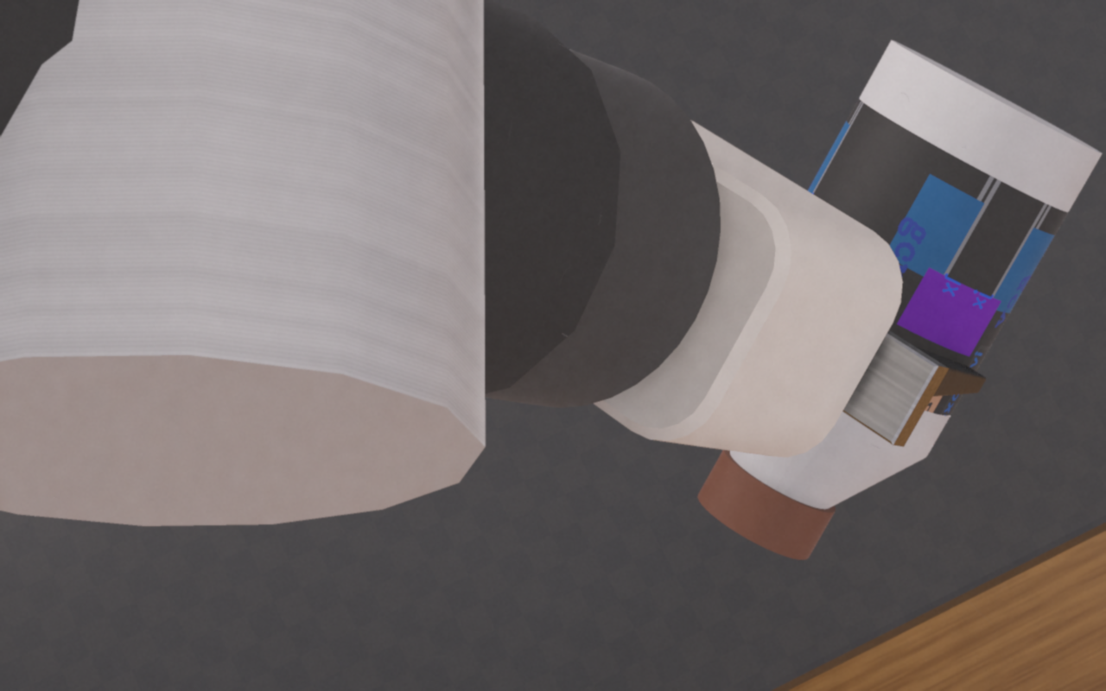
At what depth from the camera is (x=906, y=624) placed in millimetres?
825

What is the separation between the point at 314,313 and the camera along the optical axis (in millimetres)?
307

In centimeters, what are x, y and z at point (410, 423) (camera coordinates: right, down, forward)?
(-2.0, 1.1, 32.9)

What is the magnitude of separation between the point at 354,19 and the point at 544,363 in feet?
0.328

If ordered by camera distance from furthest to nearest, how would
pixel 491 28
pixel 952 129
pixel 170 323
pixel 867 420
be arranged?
pixel 952 129
pixel 867 420
pixel 491 28
pixel 170 323

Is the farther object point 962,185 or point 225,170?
point 962,185

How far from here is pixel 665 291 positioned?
418 millimetres

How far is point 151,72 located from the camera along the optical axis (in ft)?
1.017

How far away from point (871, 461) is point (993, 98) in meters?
0.087

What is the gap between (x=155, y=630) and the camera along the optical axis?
815 millimetres

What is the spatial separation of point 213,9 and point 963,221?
249 mm

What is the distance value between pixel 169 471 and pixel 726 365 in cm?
11.8

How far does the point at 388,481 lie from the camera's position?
1.176 feet

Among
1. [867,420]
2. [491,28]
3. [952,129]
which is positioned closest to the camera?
[491,28]

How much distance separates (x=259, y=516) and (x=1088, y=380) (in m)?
0.523

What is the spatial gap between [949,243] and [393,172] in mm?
228

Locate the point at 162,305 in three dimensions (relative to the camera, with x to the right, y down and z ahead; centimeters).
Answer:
(-4.9, -0.5, 30.0)

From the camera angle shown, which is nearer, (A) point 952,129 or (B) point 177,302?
(B) point 177,302

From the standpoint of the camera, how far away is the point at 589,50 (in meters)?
0.883

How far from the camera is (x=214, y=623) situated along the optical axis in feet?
2.678

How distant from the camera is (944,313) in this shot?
20.80 inches

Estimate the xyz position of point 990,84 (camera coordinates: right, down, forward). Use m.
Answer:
(0.161, -0.096, 0.880)
